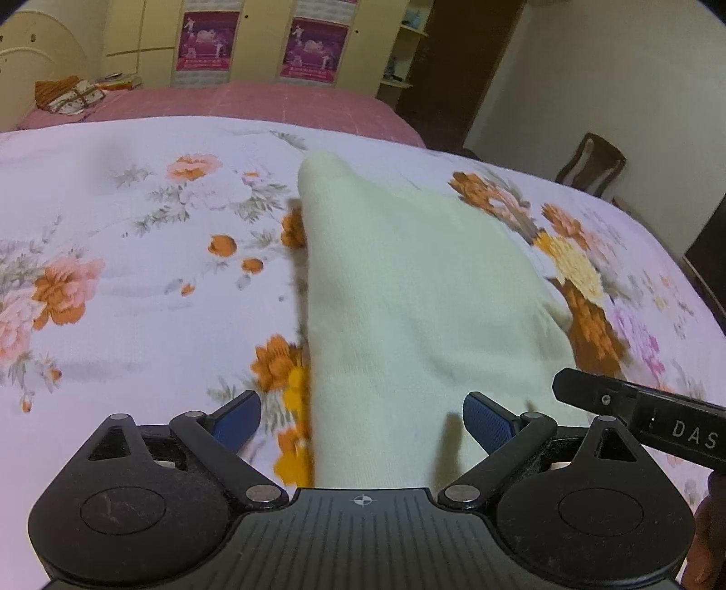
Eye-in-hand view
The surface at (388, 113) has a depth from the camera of 158 cm.
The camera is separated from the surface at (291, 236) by 26 cm.
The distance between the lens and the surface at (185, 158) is 29 cm.
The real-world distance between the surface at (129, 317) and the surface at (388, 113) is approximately 179 cm.
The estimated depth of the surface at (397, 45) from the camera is 219 cm.
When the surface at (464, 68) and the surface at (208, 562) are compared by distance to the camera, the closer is the surface at (208, 562).
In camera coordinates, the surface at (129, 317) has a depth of 18 cm.
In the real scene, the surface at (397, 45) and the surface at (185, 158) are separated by 289 cm, point to point.
